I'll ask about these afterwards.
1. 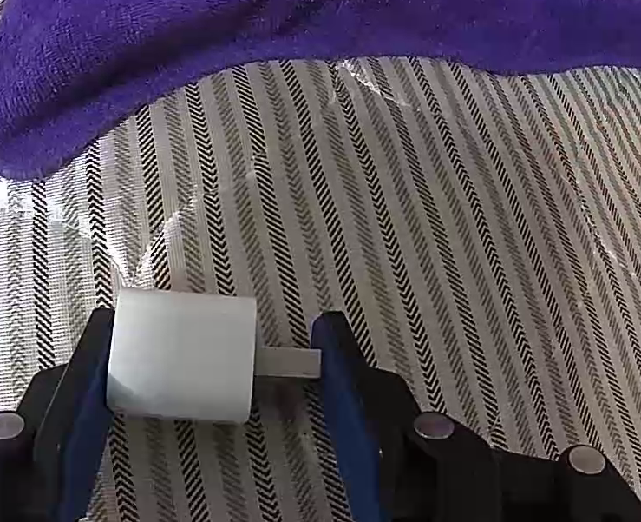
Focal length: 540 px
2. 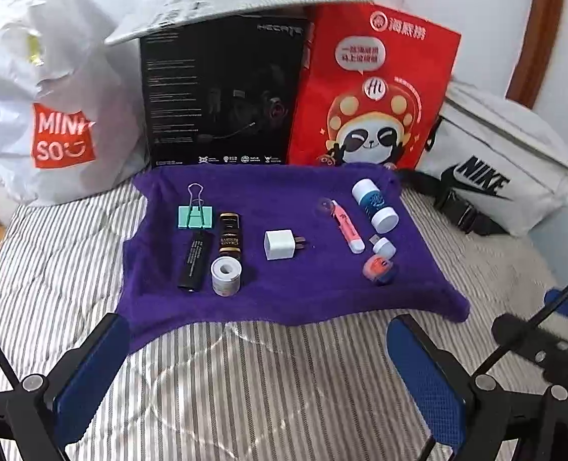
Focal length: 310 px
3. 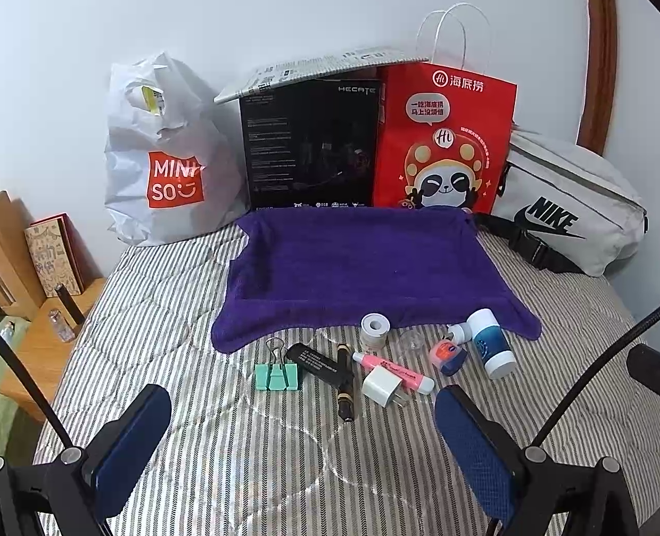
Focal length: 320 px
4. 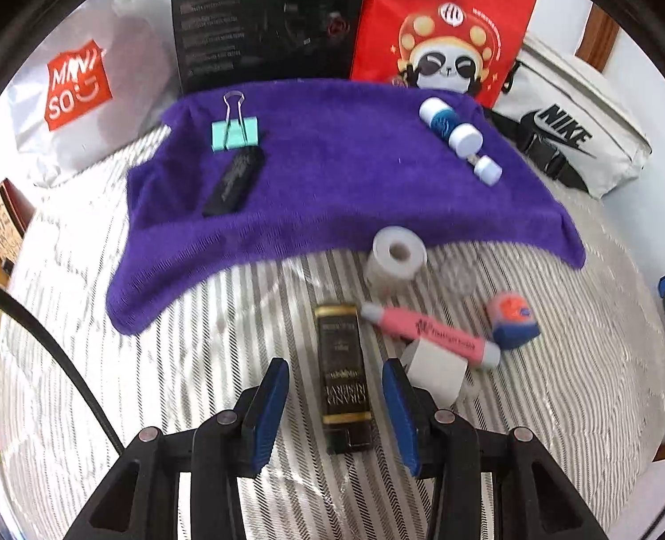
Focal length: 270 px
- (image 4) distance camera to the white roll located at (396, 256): 14.6 centimeters
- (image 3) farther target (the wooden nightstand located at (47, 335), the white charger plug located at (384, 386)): the wooden nightstand
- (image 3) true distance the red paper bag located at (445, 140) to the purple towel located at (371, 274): 25.7 centimeters
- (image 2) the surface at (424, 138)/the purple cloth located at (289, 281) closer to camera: the purple cloth located at (289, 281)
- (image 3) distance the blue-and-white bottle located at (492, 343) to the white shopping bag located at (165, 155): 47.7 centimeters
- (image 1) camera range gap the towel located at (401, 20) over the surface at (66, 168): 2.3 centimeters
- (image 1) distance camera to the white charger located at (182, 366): 9.8 centimeters
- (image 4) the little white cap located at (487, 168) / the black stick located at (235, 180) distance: 21.8 centimeters
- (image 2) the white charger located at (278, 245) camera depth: 33.6 centimeters
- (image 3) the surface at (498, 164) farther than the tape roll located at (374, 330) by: 16.9 centimeters
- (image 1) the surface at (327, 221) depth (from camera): 14.6 centimeters
